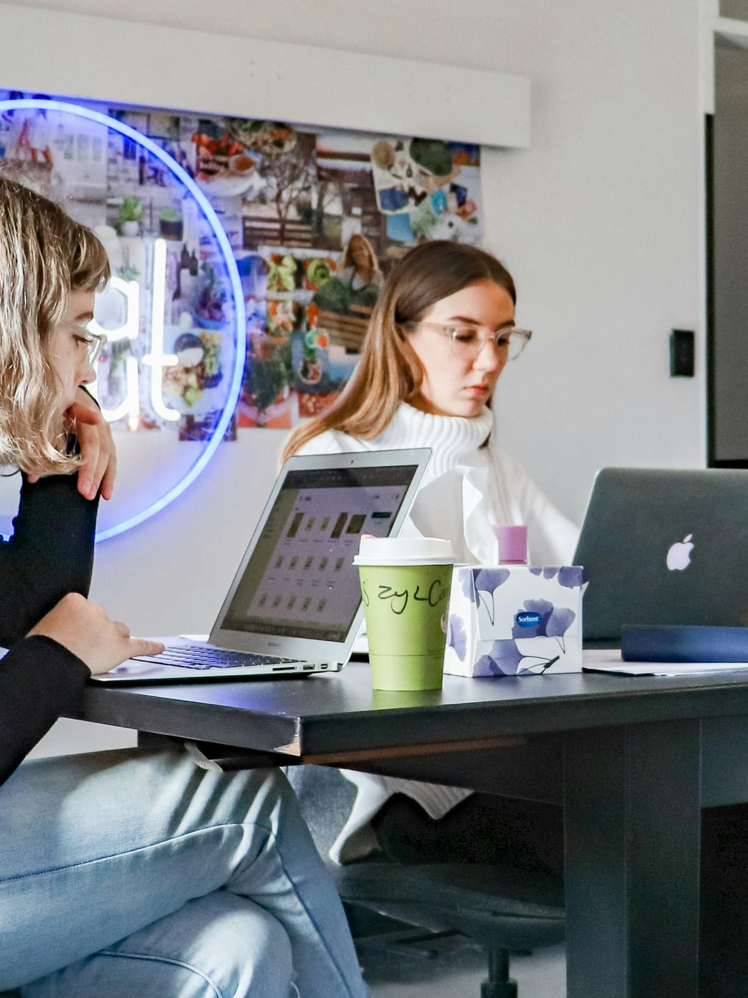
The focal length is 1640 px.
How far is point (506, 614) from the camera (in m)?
1.531
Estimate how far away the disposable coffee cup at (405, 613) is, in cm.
136.0
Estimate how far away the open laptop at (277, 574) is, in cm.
174.5
